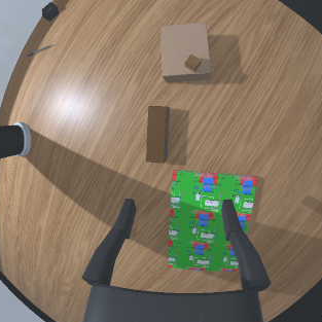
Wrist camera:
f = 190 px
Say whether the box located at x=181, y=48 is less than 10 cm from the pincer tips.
nope
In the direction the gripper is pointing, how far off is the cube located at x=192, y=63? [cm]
About 17.2 cm.
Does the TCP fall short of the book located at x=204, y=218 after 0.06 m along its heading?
yep
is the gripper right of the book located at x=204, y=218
nope
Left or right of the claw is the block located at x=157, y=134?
Easy: left.
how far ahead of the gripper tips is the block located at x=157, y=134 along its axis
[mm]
165 mm more.
